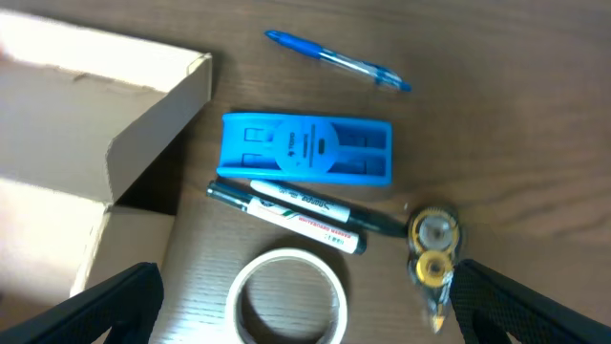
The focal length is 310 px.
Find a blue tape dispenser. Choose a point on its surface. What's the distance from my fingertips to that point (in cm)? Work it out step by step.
Where the fingertips would meet: at (301, 284), depth ≈ 9.5 cm
Blue tape dispenser: at (281, 146), depth ≈ 24.9 cm
Ahead = object depth − fingertip depth = 24.9 − 9.5 = 15.4 cm
Right of the fingertips ≈ -1.7 cm
Down from the fingertips ≈ -5.4 cm
Distance = √(ahead² + right² + down²) = √(15.4² + (-1.7)² + (-5.4)²) = 16.4 cm
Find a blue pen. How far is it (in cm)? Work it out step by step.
Position in the image: (385, 76)
Opposite edges: (267, 35), (409, 86)
Apparent size = √((409 − 267)² + (86 − 35)²) = 151 px
True size ≈ 13.9 cm
Depth = focal length × true size / apparent size = 310 × 13.9 / 151 = 28.5 cm
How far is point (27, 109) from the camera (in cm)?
22.2
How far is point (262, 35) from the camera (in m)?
0.293
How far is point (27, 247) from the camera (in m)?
0.256
